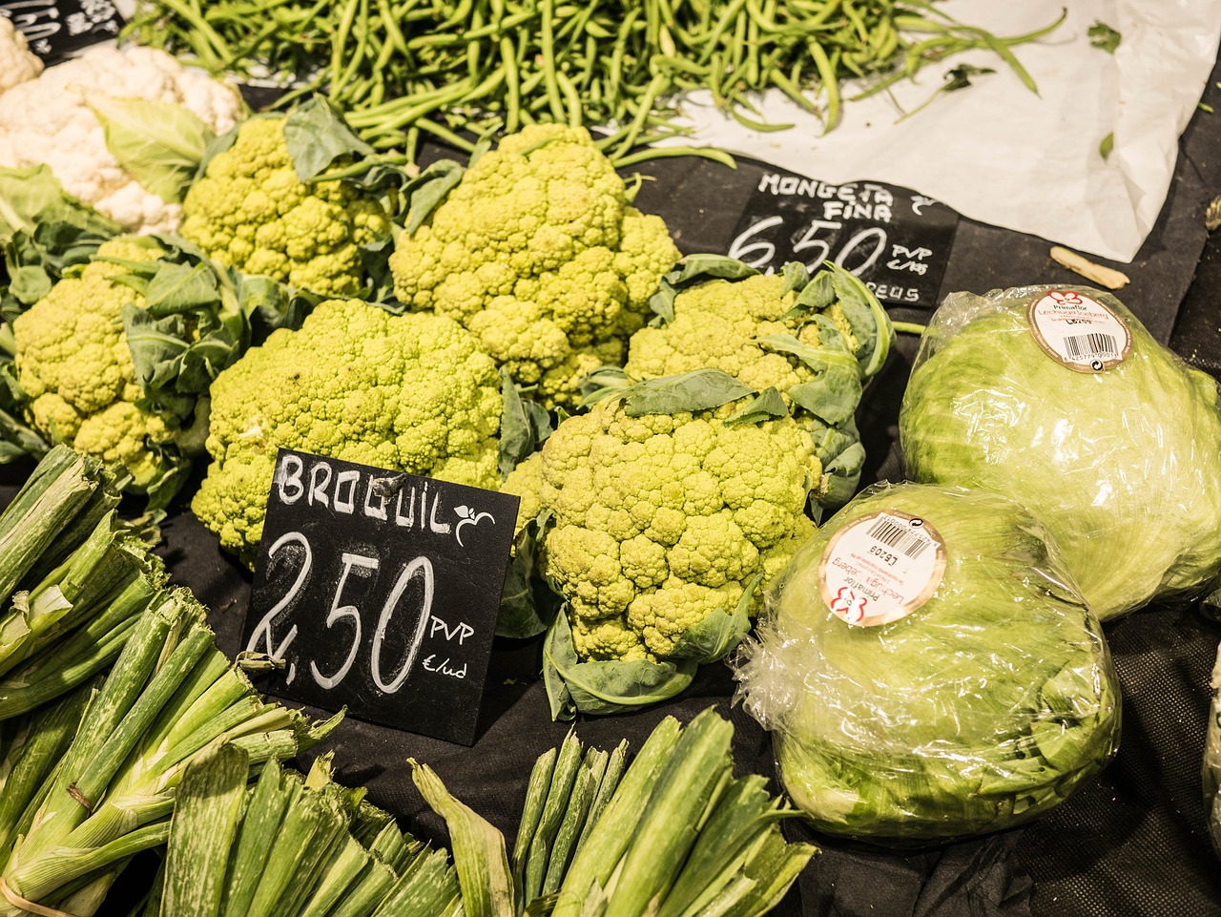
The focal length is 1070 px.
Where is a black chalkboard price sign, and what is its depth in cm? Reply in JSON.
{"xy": [379, 591], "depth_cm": 52.8}
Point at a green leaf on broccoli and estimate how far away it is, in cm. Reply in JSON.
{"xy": [603, 677], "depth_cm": 52.2}
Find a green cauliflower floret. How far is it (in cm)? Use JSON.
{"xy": [666, 522], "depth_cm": 50.1}
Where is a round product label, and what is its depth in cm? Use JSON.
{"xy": [880, 568], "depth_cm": 45.3}
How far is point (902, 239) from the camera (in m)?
0.660
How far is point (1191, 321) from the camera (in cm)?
63.0
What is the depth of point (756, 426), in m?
0.523
